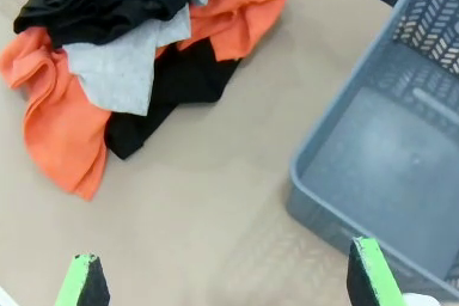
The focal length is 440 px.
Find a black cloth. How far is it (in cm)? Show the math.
Pixel: (191, 75)
Edge pixels: (124, 158), (212, 48)
Apparent size = sqrt((212 - 124)**2 + (158 - 48)**2) = 141 px
Physical size ~ 16.1 cm
Depth = focal length * physical size / apparent size = 440 * 16.1 / 141 = 50.2 cm
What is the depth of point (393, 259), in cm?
34.8
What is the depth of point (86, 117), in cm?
44.3
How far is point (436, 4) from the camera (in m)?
0.463
